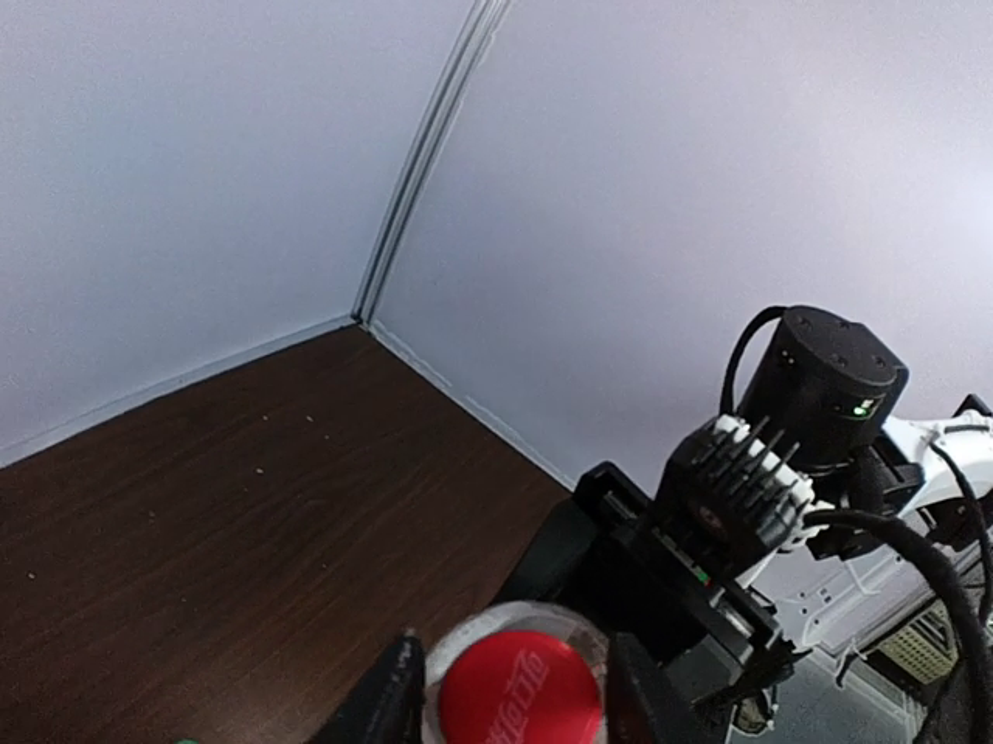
Input: How far off are the gripper fingertips from the red cap?
Output: From the end effector fingertips to the red cap it is 0.7 centimeters.
